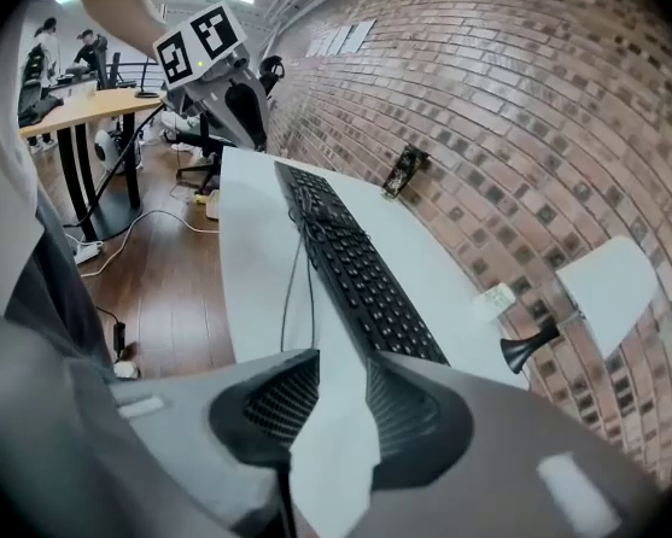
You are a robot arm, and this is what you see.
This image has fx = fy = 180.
Depth of the spot at pixel (211, 357) from the viewer?
(A) 43.2 centimeters
(B) 69.2 centimeters
(C) 177.3 centimeters
(D) 110.8 centimeters
B
How far into the scene is the spot at pixel (319, 258), counting from the camera?
(A) 7.5 centimeters
(B) 4.2 centimeters
(C) 23.4 centimeters
(D) 13.3 centimeters
C
For my depth test, please say which of the spot at pixel (273, 104) and the spot at pixel (202, 239) is the farther object.
(A) the spot at pixel (202, 239)
(B) the spot at pixel (273, 104)
B
Give me the depth of the spot at pixel (252, 341).
(A) 26.2 centimeters
(B) 15.1 centimeters
B
